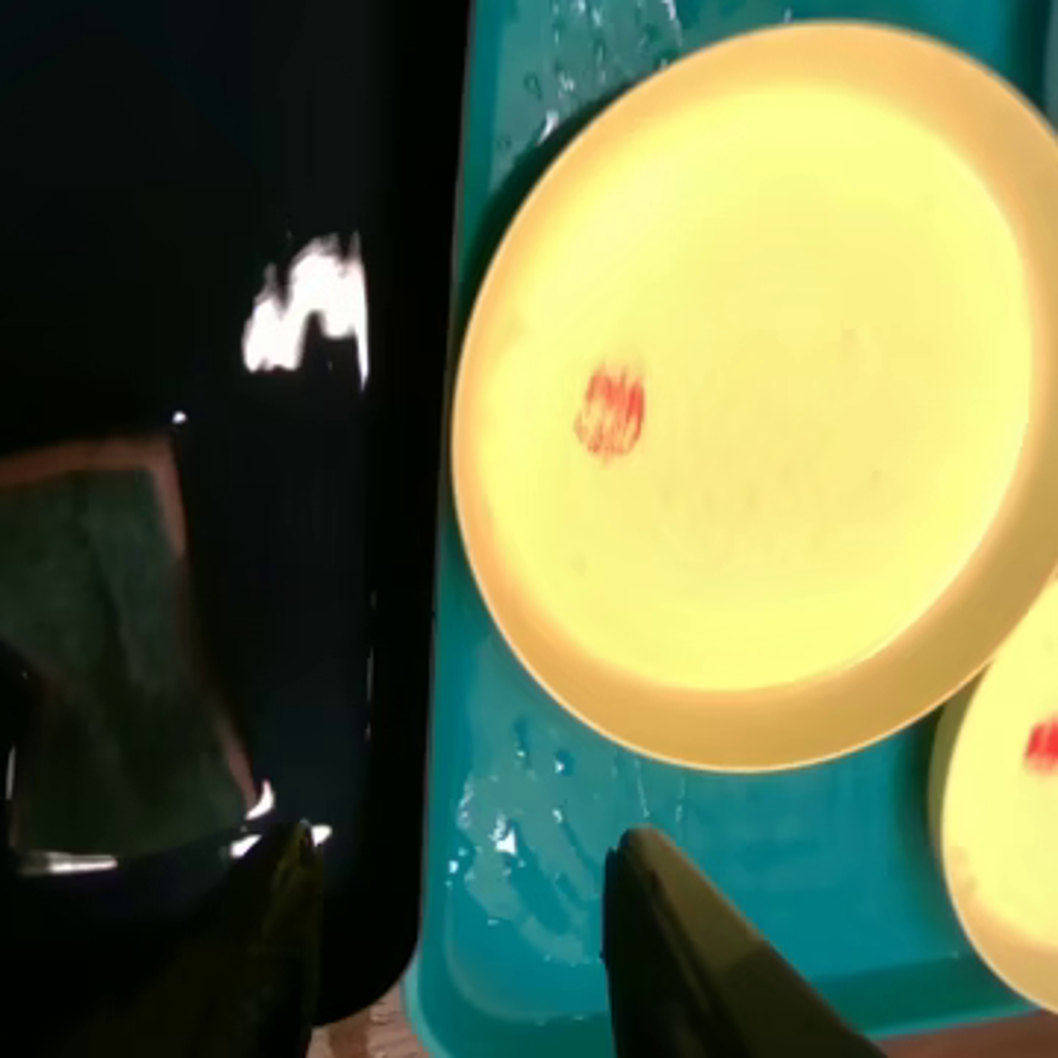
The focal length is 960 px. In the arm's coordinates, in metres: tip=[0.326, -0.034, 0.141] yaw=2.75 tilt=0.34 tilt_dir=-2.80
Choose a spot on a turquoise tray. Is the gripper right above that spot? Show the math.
Turquoise tray: pixel (509, 883)
Where the gripper would land: (312, 535)
Gap right in the picture ≈ 0.055 m
Gap up in the picture ≈ -0.107 m
Picture right, in the arm's axes = (cos(yaw), sin(yaw)) = (cos(2.75), sin(2.75)) = (-0.924, 0.382)
Picture up, in the arm's axes = (-sin(yaw), cos(yaw)) = (-0.382, -0.924)
Move = gap right × picture right + gap up × picture up = 0.055 × (-0.924, 0.382) + (-0.107) × (-0.382, -0.924) = (-0.010, 0.120) m
Target = tip + move = (0.326, -0.034) + (-0.010, 0.120) = (0.316, 0.086) m
Length of the move = √((-0.010)² + 0.120²) = 0.120 m
Lined up (within 0.02 m)? 0.120 ≥ 0.02, so no
